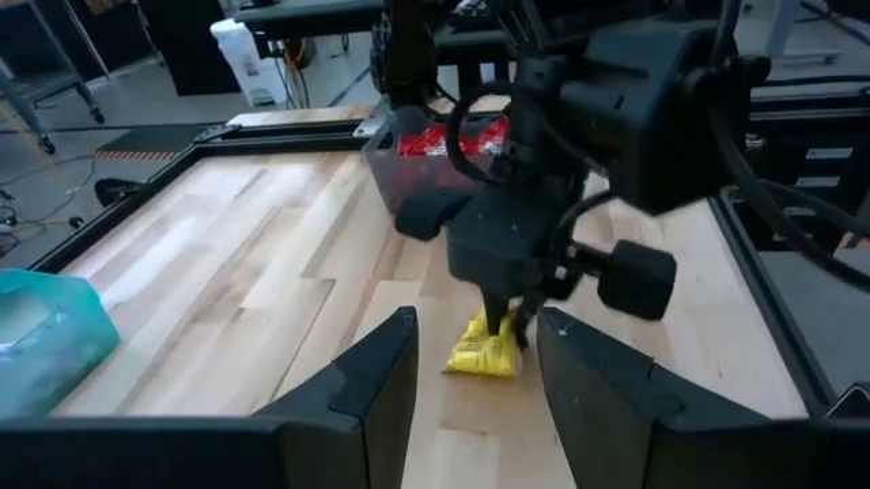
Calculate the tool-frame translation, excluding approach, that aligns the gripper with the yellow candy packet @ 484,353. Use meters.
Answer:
Right 0.023 m / down 0.129 m.
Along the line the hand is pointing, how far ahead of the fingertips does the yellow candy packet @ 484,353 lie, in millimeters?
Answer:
183 mm.
